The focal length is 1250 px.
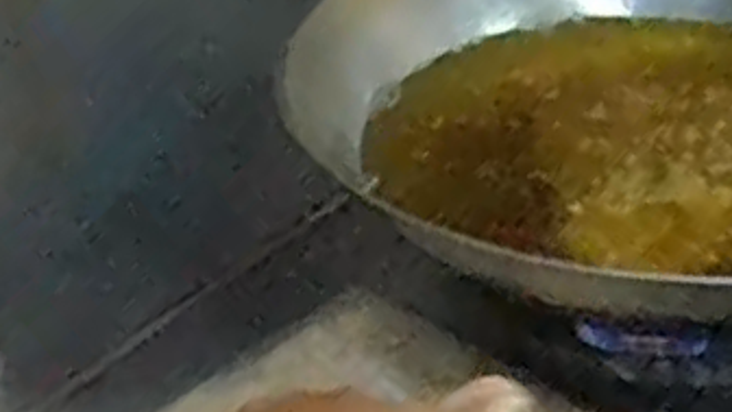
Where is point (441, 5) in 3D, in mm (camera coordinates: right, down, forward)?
(64, -172, 1080)

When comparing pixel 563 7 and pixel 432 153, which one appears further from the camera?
pixel 563 7

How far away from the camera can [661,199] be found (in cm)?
89.3

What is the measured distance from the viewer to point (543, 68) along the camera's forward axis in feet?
3.444

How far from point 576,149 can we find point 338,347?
0.760 feet

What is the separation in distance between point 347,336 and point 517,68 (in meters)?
0.284

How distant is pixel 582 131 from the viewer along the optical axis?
0.974 m

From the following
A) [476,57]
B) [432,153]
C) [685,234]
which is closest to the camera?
[685,234]

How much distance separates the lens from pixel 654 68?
1.046 metres

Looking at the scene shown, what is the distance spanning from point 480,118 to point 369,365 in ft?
0.711

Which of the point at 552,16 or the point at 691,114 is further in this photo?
the point at 552,16

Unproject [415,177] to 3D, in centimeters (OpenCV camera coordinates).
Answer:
(3.6, -2.1, 93.0)

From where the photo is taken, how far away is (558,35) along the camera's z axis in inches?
43.60

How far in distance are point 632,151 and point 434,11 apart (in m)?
0.236

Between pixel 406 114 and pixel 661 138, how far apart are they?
198mm

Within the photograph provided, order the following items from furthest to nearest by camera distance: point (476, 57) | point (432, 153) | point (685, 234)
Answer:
point (476, 57) > point (432, 153) > point (685, 234)

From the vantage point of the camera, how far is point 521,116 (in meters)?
0.992

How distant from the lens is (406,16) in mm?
1059

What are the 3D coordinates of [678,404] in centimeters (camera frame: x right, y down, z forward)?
(22.1, 14.0, 89.5)

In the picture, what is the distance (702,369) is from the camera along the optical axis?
2.853 ft

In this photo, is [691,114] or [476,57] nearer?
[691,114]

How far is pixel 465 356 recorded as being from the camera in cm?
92.3

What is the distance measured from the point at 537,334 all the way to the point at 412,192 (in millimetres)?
139
